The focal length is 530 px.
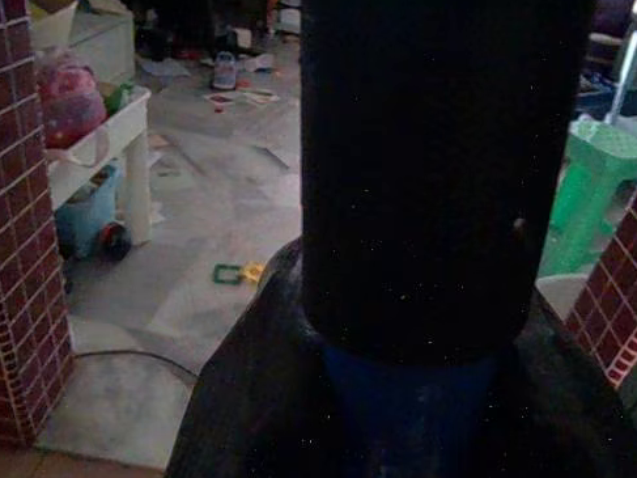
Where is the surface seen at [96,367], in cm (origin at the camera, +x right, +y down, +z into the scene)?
(-43.3, 25.0, 106.3)

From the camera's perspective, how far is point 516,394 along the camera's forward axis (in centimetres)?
6.1

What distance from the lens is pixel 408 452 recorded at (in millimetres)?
63

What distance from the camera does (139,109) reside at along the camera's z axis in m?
1.192

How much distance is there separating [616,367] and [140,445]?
78.0 cm

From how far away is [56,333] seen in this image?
93.1 cm

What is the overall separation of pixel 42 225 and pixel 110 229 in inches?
20.05

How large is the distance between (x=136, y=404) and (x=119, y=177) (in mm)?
612

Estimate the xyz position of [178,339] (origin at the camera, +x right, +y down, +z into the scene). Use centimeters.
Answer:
(-29.7, 21.4, 115.3)

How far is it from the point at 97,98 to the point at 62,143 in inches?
4.55

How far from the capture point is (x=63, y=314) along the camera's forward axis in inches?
37.09

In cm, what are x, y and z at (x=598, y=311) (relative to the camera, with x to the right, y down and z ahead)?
(42.7, 11.0, 79.7)

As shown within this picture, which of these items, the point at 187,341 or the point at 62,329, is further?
the point at 187,341

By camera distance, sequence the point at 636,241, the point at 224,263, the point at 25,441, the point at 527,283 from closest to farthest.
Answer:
the point at 527,283 < the point at 636,241 < the point at 25,441 < the point at 224,263

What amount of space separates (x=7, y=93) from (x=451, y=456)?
2.469ft

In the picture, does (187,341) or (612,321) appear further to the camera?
(187,341)

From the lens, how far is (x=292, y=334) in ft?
0.209

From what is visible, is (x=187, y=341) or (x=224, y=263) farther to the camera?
(x=224, y=263)

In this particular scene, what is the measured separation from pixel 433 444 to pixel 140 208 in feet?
4.455

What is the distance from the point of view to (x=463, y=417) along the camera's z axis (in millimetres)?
62

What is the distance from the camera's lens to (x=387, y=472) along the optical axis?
0.066 m

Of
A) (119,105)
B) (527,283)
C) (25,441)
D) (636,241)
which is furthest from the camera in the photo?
(119,105)

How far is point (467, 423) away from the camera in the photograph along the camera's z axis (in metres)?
0.063
